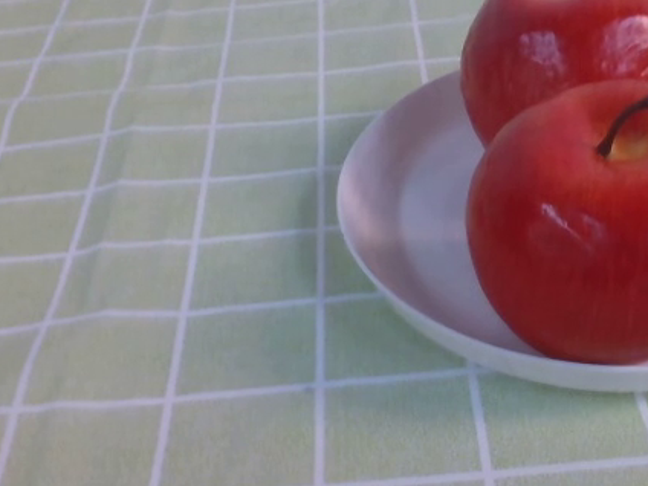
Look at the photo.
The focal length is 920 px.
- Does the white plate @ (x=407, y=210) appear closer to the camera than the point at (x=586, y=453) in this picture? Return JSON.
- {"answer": false}
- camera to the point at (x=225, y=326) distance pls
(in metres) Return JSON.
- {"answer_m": 0.312}
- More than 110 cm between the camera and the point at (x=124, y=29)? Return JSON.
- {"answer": false}
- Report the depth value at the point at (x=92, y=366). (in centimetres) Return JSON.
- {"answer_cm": 30.6}
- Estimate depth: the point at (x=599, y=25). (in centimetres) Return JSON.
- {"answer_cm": 28.5}
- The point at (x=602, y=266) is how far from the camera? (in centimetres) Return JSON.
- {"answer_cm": 23.1}
